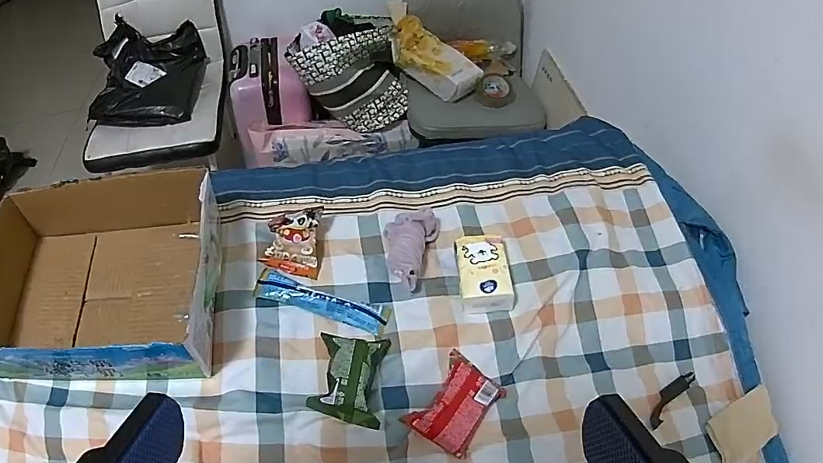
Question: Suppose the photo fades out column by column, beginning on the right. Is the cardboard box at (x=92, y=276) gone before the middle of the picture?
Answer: No.

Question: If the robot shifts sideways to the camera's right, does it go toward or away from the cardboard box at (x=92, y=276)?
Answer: Away from.

